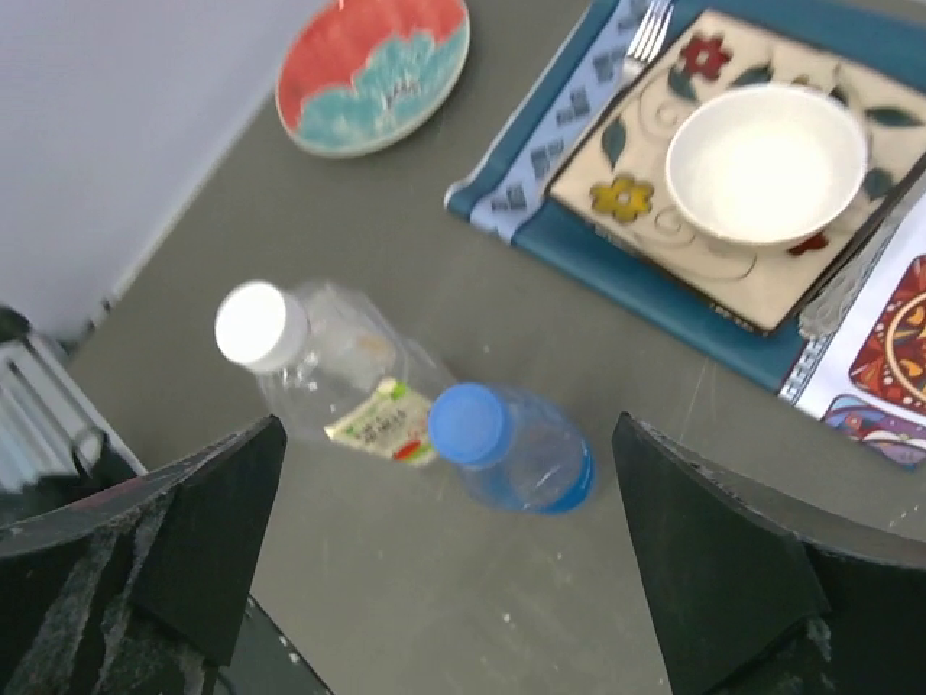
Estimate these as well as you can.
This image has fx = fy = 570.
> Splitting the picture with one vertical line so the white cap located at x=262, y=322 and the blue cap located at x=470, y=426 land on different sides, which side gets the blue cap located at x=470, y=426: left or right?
right
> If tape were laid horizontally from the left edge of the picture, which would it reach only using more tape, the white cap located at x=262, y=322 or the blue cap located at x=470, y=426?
the blue cap
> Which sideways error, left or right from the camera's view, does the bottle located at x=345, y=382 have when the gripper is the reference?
left
